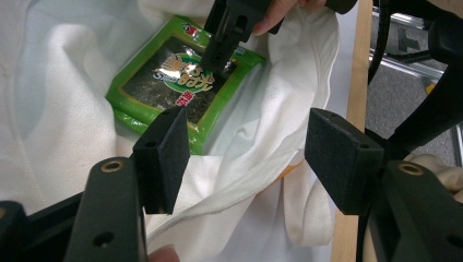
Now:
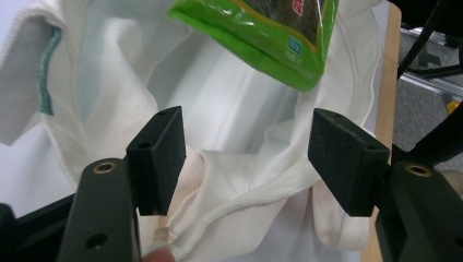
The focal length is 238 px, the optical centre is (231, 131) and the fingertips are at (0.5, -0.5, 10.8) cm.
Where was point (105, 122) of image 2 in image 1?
[54, 135]
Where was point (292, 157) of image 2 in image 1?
[256, 157]
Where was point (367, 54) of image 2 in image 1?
[328, 49]
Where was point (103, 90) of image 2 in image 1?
[49, 100]
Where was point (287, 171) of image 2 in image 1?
[250, 172]
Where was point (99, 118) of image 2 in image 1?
[47, 131]
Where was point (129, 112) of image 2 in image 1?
[80, 123]
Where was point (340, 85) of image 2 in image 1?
[305, 82]
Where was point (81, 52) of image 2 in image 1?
[21, 61]
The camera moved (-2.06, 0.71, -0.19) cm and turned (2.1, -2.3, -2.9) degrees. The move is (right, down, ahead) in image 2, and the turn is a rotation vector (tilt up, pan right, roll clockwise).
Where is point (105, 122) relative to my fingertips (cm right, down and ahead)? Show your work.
In image 1: (54, 135)
Lens distortion: small
Without the rotation = (54, 135) rotated by (-2.1, 2.3, 2.9) degrees = (68, 135)
Parallax in x = 68 - 105 = -37 px
Pixels from centre = 68 - 231 = -163 px
Depth = (focal length * move right - pixels from centre * move ahead) / parallax = (238 * (-2.06) - (-163) * (-0.19)) / (-37) = (-490.28 - 30.97) / (-37) = -521.25 / (-37) = 14.1 cm
Right of the camera = (x - centre x) * depth / focal length = (105 - 231) * 14.1 / 238 = -7.5 cm
Down from the camera = (y - centre y) * depth / focal length = (122 - 131) * 14.1 / 238 = -0.5 cm
From the fingertips = (right, down, depth) - fingertips = (-7.5, -0.5, 14.1) - (0.5, -0.5, 10.8) = (-8.0, 0.0, 3.3) cm
Between the fingers? no
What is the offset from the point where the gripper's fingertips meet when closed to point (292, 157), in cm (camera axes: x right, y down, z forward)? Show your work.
In image 1: (256, 157)
Lens distortion: small
Without the rotation = (256, 157) rotated by (-2.1, 2.3, 2.9) degrees = (264, 168)
Parallax in x = 264 - 292 = -28 px
Pixels from centre = 264 - 231 = 33 px
Depth = (focal length * move right - pixels from centre * move ahead) / parallax = (238 * (-2.06) - 33 * (-0.19)) / (-28) = (-490.28 - (-6.27)) / (-28) = -484.01 / (-28) = 17.3 cm
Right of the camera = (x - centre x) * depth / focal length = (292 - 231) * 17.3 / 238 = 4.4 cm
Down from the camera = (y - centre y) * depth / focal length = (157 - 131) * 17.3 / 238 = 1.9 cm
From the fingertips = (right, down, depth) - fingertips = (4.4, 1.9, 17.3) - (0.5, -0.5, 10.8) = (3.9, 2.4, 6.5) cm
Between the fingers? no
